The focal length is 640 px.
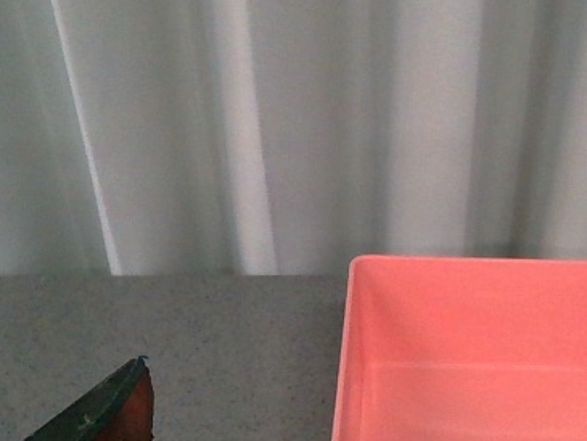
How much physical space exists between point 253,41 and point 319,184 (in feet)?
0.51

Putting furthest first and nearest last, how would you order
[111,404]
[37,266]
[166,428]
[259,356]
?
[37,266], [259,356], [166,428], [111,404]

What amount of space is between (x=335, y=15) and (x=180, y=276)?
1.019 ft

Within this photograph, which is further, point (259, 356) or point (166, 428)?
point (259, 356)

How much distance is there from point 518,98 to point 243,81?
0.26 meters

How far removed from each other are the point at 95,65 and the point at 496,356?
1.418ft

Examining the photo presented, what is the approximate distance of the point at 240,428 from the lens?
0.49 metres

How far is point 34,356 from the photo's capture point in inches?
22.98

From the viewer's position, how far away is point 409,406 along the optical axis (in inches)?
19.42

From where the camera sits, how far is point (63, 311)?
25.33 inches

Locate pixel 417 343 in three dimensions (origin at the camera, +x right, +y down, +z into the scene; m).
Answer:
(0.105, 0.104, 0.531)

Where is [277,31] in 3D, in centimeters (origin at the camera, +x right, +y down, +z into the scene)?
(-1.3, -16.5, 56.5)

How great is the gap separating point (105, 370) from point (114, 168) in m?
0.20

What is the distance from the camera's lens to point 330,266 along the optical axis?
69.7cm

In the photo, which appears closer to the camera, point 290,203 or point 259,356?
point 259,356

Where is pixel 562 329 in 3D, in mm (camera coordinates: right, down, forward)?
(220, 89, 504)

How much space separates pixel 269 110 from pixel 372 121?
100 mm

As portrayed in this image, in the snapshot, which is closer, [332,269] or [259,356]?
[259,356]

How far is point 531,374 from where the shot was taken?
515mm

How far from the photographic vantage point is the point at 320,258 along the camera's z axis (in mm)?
690

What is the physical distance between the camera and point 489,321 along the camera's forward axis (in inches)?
20.13

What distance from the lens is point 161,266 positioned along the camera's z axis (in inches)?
27.99

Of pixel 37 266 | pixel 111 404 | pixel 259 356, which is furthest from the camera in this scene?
pixel 37 266
